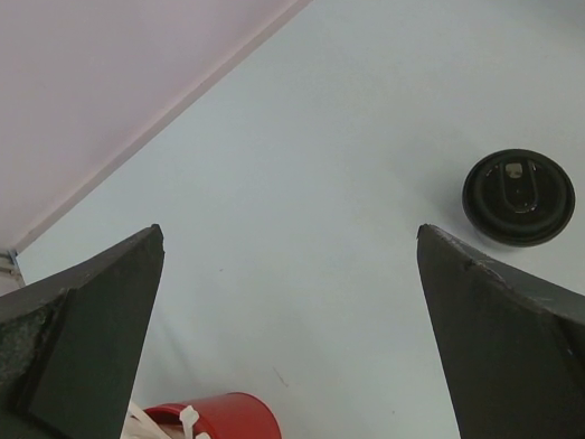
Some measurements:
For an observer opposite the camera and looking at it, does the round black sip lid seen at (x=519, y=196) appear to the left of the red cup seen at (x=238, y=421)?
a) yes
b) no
a
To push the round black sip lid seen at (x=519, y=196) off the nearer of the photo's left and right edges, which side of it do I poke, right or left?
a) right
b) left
b
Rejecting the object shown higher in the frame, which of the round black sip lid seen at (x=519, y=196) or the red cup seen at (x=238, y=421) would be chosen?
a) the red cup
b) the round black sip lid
a
